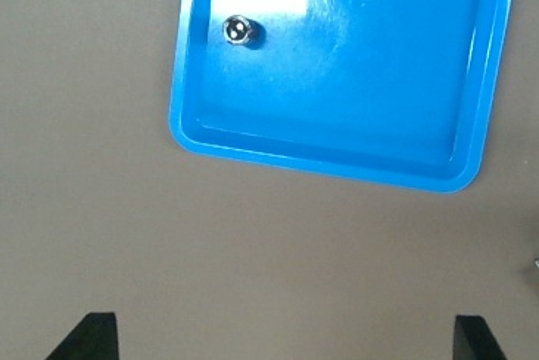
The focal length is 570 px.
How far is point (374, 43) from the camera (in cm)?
61.2
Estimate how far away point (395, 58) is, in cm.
61.3
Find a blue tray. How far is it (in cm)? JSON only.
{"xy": [370, 21], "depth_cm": 60.9}
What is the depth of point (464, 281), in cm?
64.3
